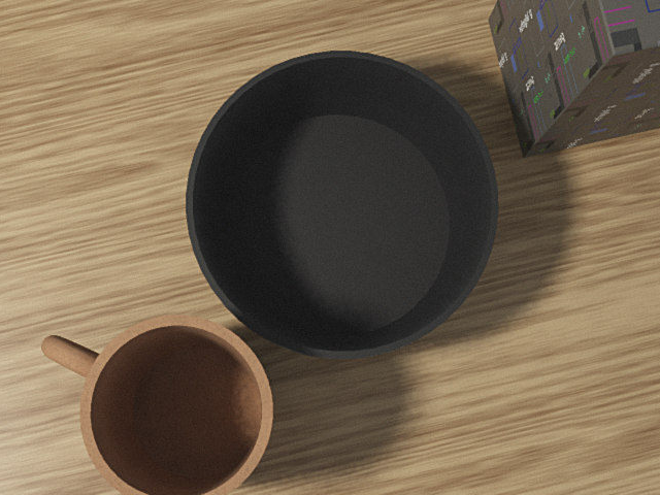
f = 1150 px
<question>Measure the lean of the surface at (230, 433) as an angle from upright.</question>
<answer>90 degrees</answer>
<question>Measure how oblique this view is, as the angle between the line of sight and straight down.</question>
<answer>8 degrees</answer>
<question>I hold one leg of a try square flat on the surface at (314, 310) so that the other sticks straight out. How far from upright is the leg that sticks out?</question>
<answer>0 degrees</answer>
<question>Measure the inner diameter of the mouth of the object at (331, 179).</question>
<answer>13.2 centimetres</answer>
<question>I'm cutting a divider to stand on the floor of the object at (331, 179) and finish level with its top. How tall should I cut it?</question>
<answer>6.1 centimetres</answer>
